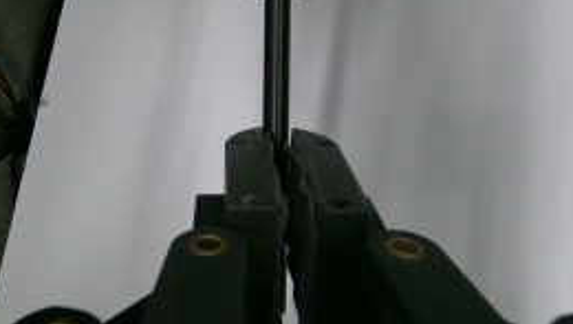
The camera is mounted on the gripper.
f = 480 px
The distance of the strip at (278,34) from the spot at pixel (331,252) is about 4.6 cm.
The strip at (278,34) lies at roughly 9.8 cm from the camera.
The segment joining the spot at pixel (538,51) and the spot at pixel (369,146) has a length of 8.3 cm.
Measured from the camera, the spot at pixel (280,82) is 10.2 cm away.
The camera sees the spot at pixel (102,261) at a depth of 16.8 cm.
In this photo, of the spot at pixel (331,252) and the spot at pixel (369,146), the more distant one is the spot at pixel (369,146).
